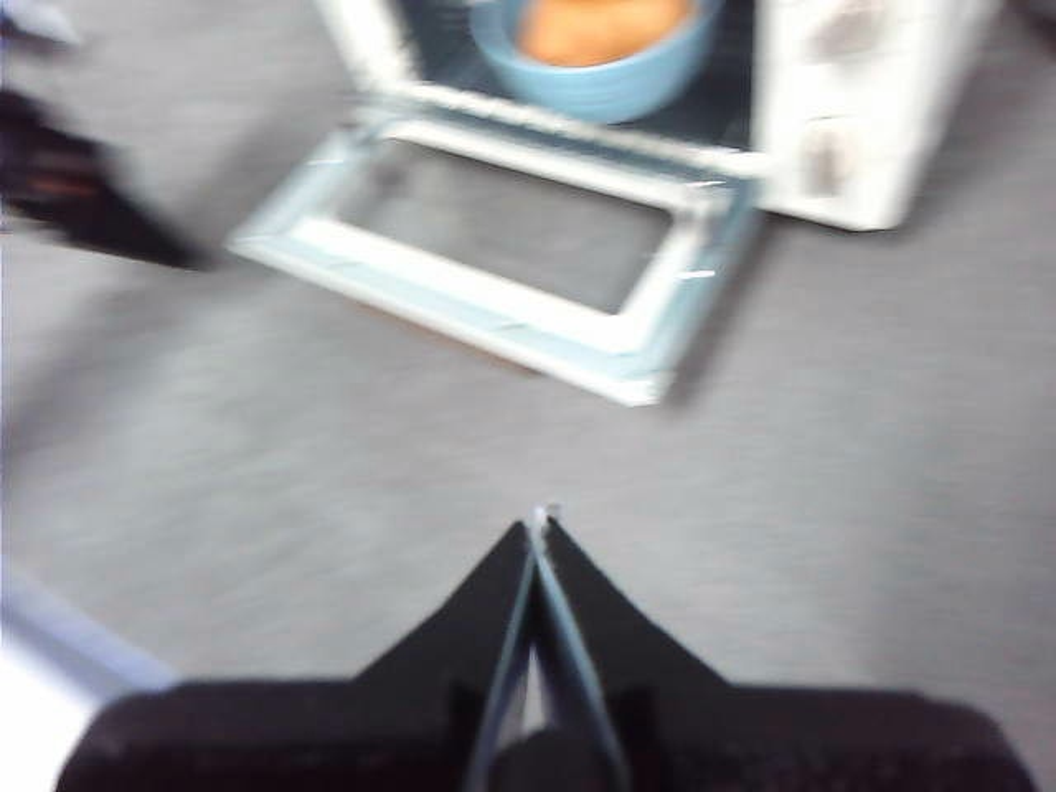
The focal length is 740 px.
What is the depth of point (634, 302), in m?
0.453
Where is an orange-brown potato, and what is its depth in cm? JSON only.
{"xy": [604, 25], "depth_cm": 36.9}
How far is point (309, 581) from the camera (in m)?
0.397
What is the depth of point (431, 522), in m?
0.402
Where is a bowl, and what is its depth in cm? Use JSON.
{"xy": [604, 81], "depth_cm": 36.5}
